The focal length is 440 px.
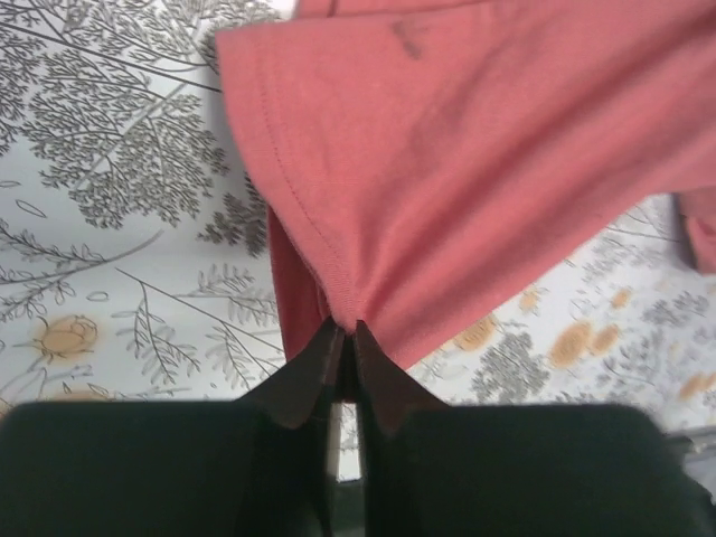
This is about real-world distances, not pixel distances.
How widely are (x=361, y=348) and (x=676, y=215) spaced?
1.042ft

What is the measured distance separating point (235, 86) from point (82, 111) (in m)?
0.05

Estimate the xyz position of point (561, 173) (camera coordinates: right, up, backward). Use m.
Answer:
(0.107, 0.050, -0.220)

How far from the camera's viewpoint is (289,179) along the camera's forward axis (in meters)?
0.17

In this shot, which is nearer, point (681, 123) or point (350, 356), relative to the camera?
point (350, 356)

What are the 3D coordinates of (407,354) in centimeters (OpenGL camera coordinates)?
(2.9, -4.0, -21.4)

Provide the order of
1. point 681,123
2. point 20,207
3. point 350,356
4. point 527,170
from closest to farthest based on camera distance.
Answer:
1. point 350,356
2. point 20,207
3. point 527,170
4. point 681,123

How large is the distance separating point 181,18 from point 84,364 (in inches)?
5.34

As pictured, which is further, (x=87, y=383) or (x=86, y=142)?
(x=87, y=383)

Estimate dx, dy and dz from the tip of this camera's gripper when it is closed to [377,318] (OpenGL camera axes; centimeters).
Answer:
(1.4, -0.3, -5.4)

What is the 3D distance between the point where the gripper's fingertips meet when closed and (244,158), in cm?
7.0

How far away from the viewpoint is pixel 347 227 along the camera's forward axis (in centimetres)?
18.7

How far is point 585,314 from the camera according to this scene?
320 mm

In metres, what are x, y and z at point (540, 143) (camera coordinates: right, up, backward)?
(0.092, 0.062, -0.210)

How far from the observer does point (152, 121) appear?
0.492 feet

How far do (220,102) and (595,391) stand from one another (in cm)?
38.2

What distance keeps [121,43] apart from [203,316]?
106mm

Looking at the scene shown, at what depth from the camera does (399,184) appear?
190 mm

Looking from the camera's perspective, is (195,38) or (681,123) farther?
(681,123)

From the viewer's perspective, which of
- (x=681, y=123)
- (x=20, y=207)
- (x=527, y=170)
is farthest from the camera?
(x=681, y=123)

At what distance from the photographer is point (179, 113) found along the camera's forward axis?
0.15 metres

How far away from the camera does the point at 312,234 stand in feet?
0.56

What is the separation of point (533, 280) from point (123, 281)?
19.5cm

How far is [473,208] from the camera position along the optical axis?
0.20 metres

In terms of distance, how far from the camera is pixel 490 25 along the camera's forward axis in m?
0.18

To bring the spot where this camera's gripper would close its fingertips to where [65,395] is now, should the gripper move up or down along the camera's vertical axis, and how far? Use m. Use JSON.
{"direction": "down", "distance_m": 0.033}

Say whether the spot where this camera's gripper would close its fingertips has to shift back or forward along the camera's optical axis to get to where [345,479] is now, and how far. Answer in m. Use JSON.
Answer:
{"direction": "back", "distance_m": 0.055}
